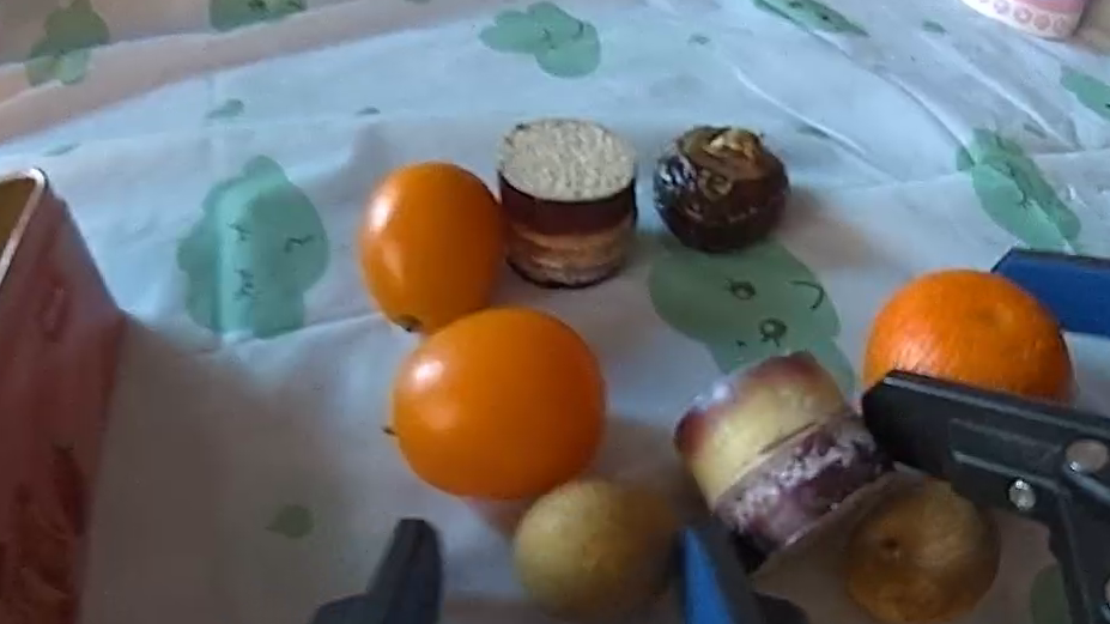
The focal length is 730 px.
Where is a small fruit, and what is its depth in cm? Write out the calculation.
Location: (594, 550)
Edges: (593, 623), (601, 476)
Apparent span = sqrt((601 - 593)**2 + (623 - 476)**2) = 147 px
Actual span ~ 2.4 cm
Depth = focal length * actual span / apparent span = 730 * 2.4 / 147 = 11.9 cm
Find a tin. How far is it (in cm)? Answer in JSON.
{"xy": [17, 374], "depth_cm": 11.1}
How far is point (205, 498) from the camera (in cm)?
13.5
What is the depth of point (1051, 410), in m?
0.096
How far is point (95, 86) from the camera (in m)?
0.236
